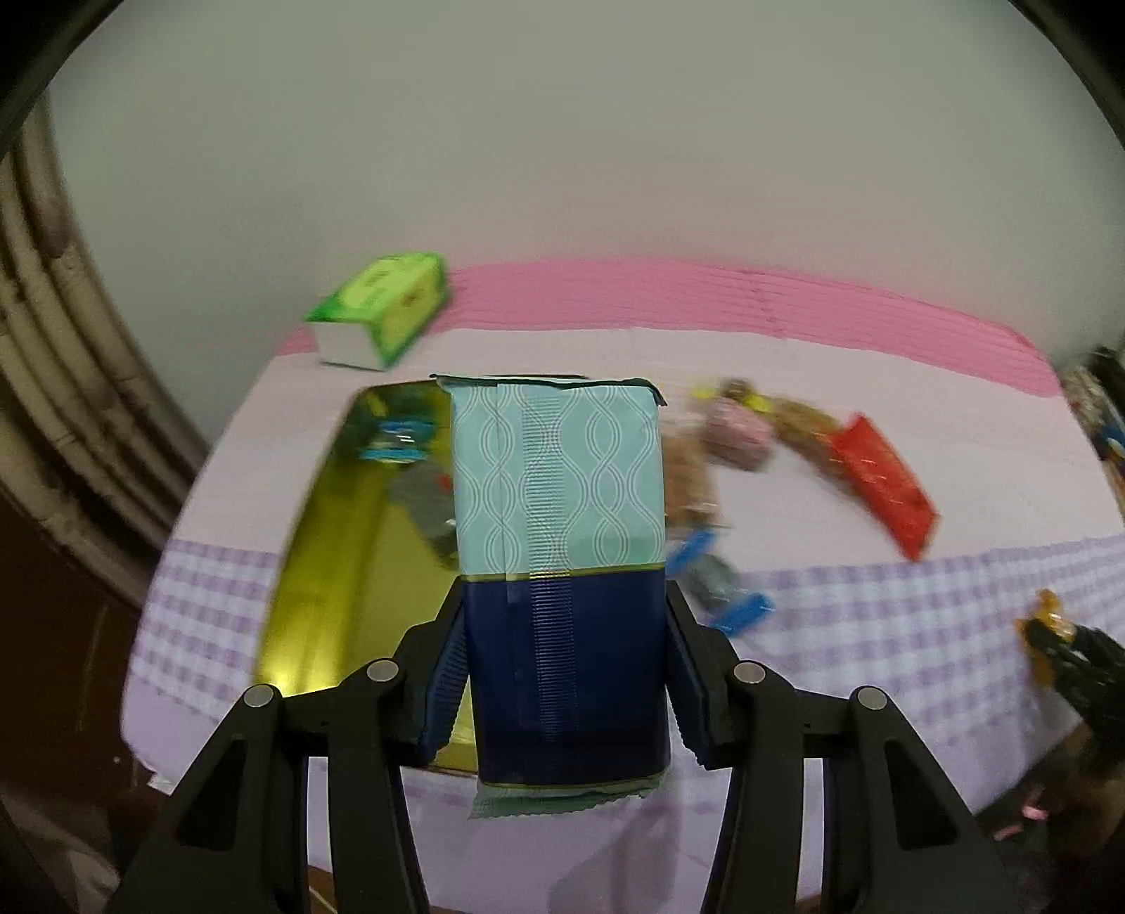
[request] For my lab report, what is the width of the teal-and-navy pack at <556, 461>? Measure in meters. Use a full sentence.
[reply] The teal-and-navy pack at <556, 461> is roughly 0.047 meters across.
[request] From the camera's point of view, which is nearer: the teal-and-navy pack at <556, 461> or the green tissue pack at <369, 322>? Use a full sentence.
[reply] Comparing the teal-and-navy pack at <556, 461> and the green tissue pack at <369, 322>, the smaller distance from the camera belongs to the teal-and-navy pack.
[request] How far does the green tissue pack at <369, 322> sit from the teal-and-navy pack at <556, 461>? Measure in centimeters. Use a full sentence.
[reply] The vector from the teal-and-navy pack at <556, 461> to the green tissue pack at <369, 322> has a length of 32.2 centimeters.
